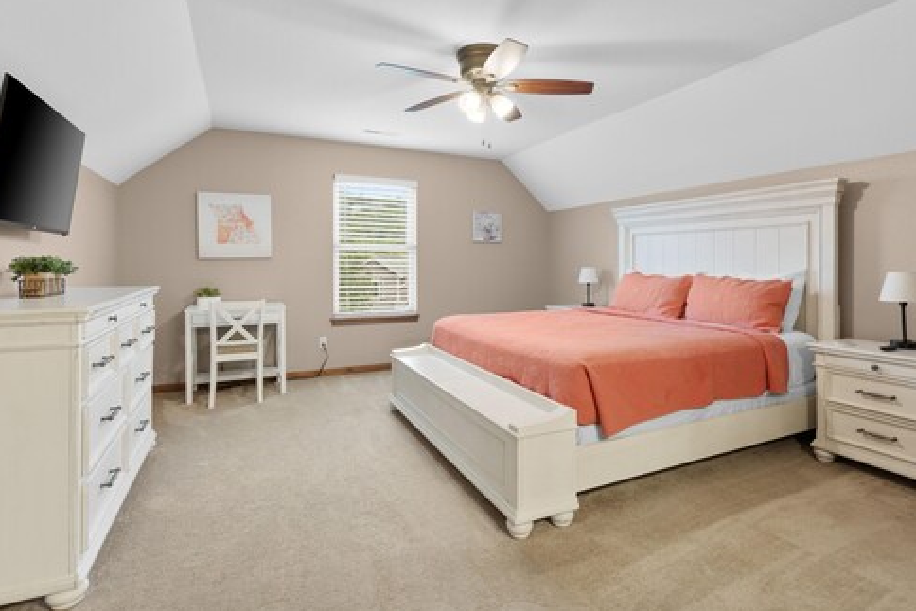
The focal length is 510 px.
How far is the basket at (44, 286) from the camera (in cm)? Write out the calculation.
Edge pixels: (17, 288), (66, 283)
Real size ~ 21.0 cm
Size in the image = sqrt((66 - 17)**2 + (288 - 283)**2) = 49 px
Distance from the camera = focal length * real size / size in the image = 510 * 21.0 / 49 = 218.6 cm
